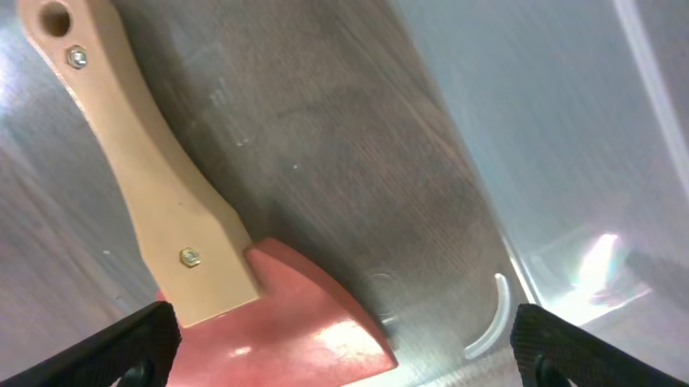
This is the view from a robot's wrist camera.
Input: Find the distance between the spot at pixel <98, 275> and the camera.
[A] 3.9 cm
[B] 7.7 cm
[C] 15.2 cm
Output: [C] 15.2 cm
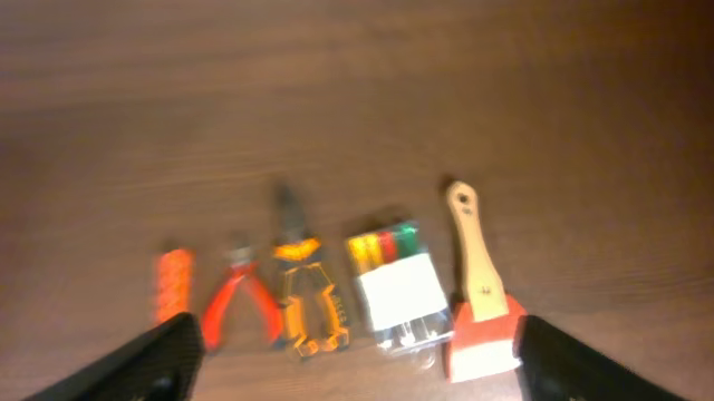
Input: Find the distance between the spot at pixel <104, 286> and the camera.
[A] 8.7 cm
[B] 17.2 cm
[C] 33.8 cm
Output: [C] 33.8 cm
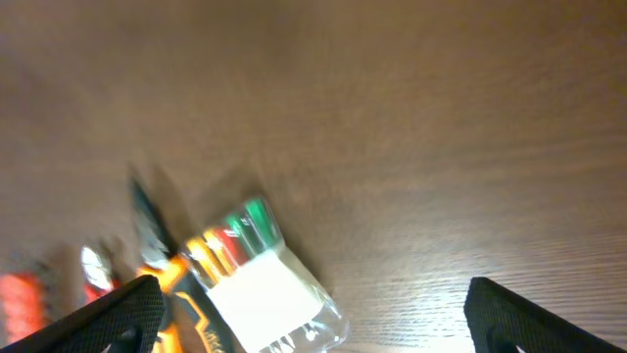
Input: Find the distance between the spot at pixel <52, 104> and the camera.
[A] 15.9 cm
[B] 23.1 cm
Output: [B] 23.1 cm
